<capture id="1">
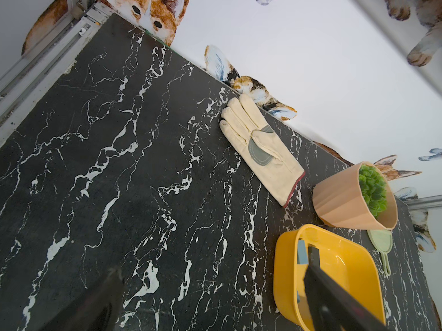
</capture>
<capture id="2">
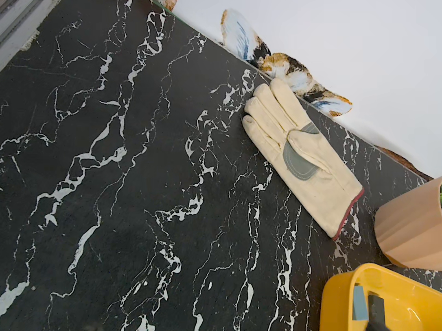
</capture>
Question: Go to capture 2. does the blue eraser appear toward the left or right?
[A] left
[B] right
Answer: B

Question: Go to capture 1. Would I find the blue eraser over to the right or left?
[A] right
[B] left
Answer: A

